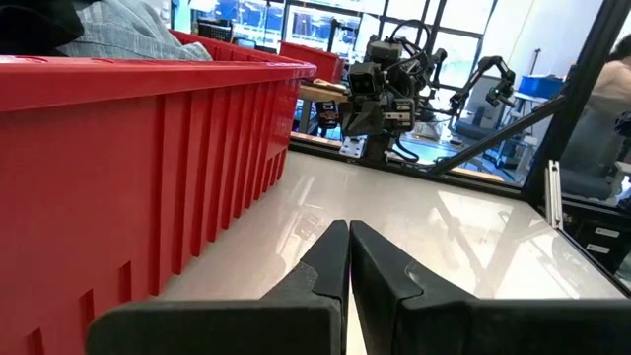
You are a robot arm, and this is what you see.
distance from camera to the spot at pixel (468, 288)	0.405 m.
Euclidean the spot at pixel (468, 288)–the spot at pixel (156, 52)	0.473 m.
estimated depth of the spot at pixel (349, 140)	0.810 m.
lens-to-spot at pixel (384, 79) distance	0.573 m.
